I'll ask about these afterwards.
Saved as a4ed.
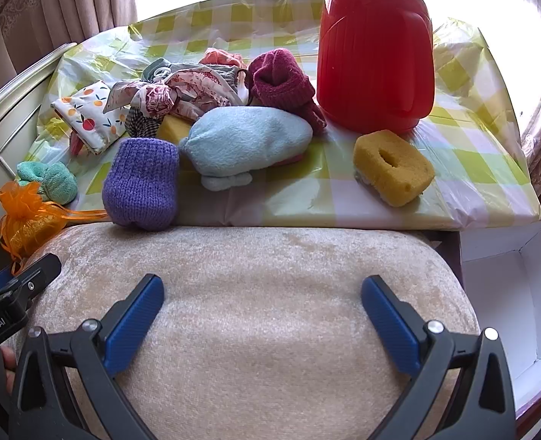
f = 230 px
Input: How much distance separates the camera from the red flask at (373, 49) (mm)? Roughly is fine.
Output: roughly 149mm
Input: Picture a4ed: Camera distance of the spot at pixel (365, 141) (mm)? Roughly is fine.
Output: roughly 176mm
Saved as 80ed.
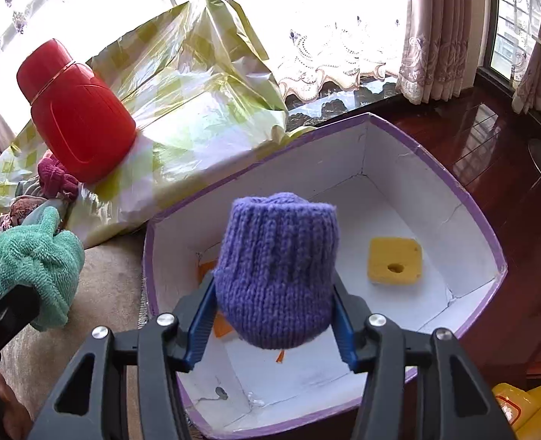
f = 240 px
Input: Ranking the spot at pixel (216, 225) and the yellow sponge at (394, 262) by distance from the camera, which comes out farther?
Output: the spot at pixel (216, 225)
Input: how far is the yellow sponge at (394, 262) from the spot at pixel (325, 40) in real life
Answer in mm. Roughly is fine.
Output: roughly 930mm
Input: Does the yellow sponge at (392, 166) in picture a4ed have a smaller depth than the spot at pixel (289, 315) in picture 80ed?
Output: no
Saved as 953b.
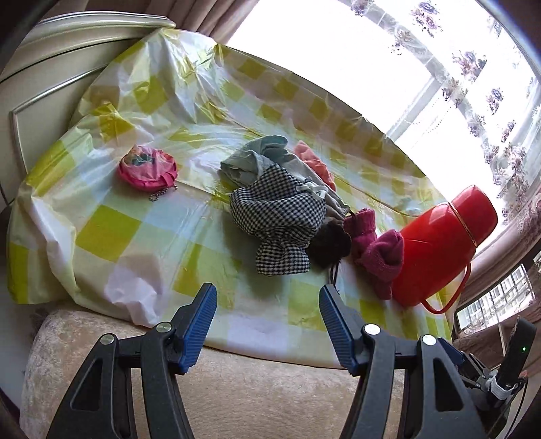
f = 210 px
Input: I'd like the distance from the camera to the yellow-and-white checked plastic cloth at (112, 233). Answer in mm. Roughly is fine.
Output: roughly 159mm
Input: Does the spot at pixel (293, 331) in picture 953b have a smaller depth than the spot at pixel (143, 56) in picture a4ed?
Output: yes
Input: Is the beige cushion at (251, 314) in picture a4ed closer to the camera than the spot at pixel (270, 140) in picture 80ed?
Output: yes
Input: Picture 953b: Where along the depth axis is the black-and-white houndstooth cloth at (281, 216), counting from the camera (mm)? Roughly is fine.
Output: roughly 194mm
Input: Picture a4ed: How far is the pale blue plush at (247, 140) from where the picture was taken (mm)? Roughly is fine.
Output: roughly 165mm
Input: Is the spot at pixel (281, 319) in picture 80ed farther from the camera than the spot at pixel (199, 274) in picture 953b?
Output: no
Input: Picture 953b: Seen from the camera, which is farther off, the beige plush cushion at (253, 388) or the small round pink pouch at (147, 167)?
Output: the small round pink pouch
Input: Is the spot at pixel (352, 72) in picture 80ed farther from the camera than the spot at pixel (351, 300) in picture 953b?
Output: yes
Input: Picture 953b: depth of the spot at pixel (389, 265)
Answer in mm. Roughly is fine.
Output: roughly 247mm
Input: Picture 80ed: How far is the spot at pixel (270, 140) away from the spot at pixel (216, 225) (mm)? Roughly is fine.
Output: roughly 140mm
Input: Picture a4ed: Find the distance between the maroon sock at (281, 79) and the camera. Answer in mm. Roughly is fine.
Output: roughly 203mm
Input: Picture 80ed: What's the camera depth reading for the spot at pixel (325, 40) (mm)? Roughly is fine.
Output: roughly 740mm
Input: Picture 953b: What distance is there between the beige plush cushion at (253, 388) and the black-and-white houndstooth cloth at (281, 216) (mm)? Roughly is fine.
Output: roughly 155mm
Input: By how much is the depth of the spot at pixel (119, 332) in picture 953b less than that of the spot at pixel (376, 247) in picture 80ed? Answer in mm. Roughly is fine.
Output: 142mm
